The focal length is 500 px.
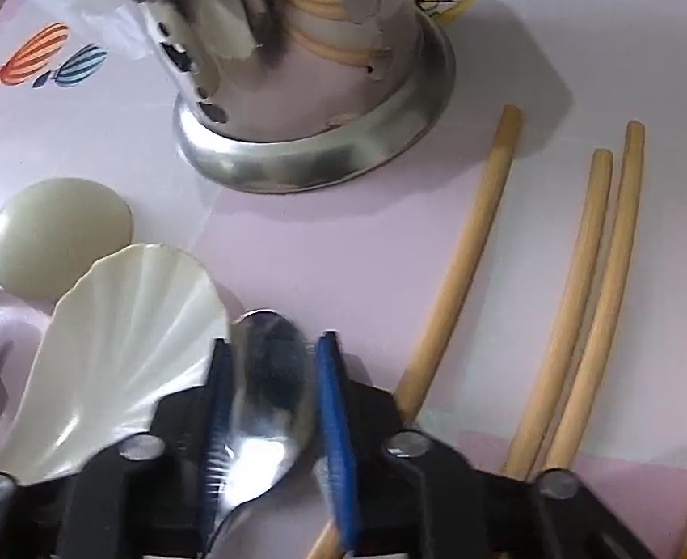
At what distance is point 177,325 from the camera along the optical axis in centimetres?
14.0

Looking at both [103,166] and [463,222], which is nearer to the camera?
[463,222]

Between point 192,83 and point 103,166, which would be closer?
point 192,83

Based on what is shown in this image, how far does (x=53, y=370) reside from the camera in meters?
0.141

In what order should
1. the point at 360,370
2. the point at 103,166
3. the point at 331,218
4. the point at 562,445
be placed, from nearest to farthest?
1. the point at 562,445
2. the point at 360,370
3. the point at 331,218
4. the point at 103,166

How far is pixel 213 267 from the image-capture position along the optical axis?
0.158 meters

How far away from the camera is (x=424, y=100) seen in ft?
0.541

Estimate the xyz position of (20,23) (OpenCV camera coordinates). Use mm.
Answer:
(-263, -211, 307)

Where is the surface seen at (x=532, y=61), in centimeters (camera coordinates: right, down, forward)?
(7.6, -8.1, 17.0)

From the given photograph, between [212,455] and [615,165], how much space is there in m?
0.143

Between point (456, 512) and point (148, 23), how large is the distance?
146 mm

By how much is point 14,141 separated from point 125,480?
24.7 cm

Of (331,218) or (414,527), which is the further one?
(331,218)

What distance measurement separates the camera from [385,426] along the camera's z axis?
3.57 inches

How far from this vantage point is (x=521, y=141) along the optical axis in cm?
15.4

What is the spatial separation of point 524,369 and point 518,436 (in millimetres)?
18

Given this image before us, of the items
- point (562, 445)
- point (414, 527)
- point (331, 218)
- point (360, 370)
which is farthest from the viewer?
point (331, 218)

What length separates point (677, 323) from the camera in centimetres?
11.6

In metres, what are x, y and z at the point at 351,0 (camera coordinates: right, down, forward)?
(0.005, -0.078, 0.125)

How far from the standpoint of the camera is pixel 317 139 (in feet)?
0.523

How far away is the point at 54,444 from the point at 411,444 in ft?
0.375

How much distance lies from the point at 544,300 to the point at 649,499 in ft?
0.204

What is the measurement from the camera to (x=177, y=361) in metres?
0.137
